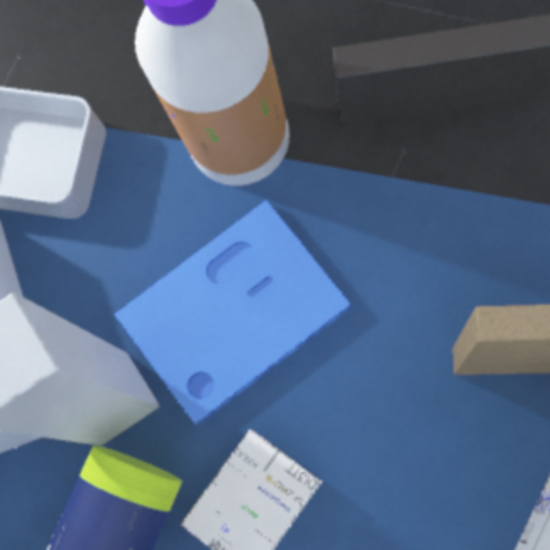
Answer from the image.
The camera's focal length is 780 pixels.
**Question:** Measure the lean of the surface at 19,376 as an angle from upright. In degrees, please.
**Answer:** ~90 degrees

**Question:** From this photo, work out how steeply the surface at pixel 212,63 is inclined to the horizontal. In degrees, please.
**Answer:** ~62 degrees

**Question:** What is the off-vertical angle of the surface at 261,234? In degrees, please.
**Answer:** ~90 degrees

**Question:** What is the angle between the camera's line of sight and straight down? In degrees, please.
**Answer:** ~17 degrees

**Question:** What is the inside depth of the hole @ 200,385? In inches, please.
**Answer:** ~0.2 inches

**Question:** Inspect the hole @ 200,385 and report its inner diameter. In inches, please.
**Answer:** ~0.6 inches

